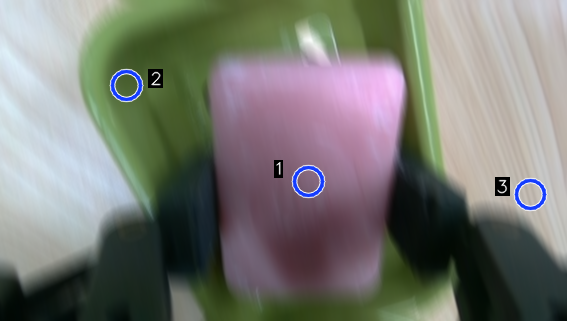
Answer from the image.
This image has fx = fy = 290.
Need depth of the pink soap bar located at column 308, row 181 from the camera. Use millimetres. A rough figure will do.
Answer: 76
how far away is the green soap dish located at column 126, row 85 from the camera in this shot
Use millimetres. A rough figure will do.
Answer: 81
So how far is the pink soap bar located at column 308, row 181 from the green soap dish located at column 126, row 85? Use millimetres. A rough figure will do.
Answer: 57
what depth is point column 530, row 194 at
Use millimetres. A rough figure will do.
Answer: 144
